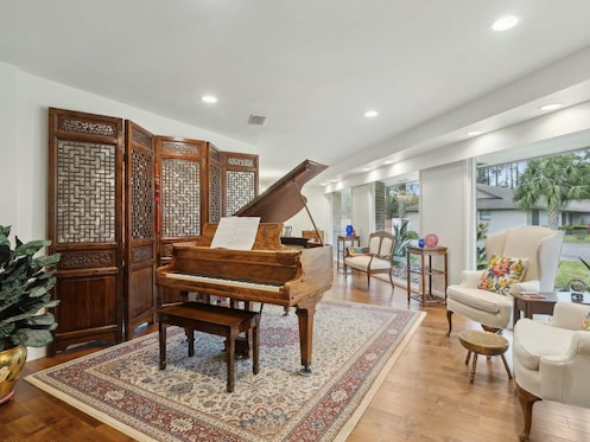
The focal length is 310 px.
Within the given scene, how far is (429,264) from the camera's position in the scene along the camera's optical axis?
4.80 meters

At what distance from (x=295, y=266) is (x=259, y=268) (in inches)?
13.2

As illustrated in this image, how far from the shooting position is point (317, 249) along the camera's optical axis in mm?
2618

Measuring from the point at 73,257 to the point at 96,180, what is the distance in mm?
787

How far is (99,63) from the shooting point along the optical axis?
2.69m

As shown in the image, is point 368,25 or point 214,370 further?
point 214,370

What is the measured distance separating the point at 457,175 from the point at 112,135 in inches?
177

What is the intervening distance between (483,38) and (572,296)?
228cm

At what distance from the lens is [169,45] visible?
93.8 inches

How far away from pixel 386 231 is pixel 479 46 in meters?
4.45

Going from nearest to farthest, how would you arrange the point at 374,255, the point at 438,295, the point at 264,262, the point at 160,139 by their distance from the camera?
the point at 264,262, the point at 160,139, the point at 438,295, the point at 374,255

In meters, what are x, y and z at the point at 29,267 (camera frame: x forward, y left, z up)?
(2.37, 1.97, -0.34)

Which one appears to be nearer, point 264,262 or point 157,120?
point 264,262

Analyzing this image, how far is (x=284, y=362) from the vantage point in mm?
2723

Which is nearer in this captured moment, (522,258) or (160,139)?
(522,258)

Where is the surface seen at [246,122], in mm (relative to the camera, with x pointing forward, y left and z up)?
(4293, 660, 1361)

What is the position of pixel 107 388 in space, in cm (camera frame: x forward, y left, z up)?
(235, 138, -124)

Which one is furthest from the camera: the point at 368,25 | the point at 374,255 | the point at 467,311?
the point at 374,255

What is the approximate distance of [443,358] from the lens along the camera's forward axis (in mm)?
2751

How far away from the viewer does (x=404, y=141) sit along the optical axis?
4742 millimetres

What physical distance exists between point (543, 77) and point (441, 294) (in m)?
3.22

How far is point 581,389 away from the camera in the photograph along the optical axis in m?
1.54

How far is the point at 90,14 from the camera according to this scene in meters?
2.03
